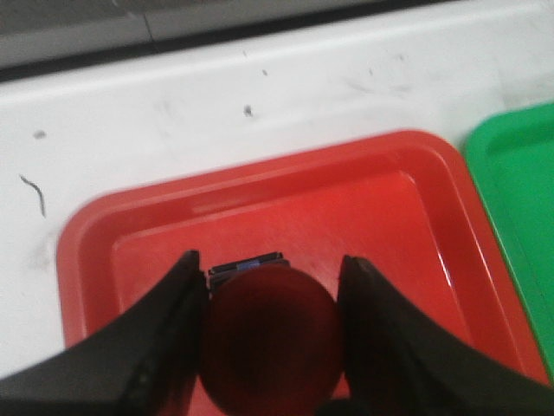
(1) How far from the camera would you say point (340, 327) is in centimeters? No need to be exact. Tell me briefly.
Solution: Estimated at 11 cm.
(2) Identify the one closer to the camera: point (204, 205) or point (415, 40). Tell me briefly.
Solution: Looks like point (204, 205).
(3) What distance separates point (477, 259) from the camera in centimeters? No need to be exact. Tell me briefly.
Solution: Roughly 27 cm.
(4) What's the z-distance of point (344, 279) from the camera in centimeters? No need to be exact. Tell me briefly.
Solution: Around 12 cm.
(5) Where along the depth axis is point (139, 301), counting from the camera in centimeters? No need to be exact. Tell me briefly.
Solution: About 9 cm from the camera.
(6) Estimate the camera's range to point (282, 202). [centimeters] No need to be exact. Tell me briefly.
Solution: Close to 30 cm.
